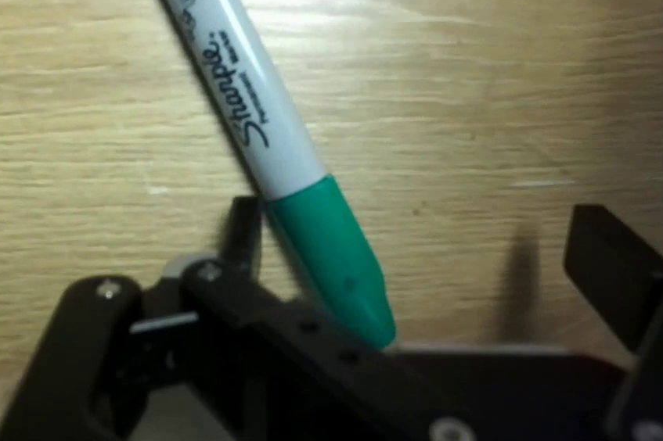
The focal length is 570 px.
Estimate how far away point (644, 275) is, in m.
0.125
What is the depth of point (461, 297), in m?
0.184
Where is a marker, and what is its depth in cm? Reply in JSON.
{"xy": [320, 233], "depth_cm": 15.4}
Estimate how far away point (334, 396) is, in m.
0.079
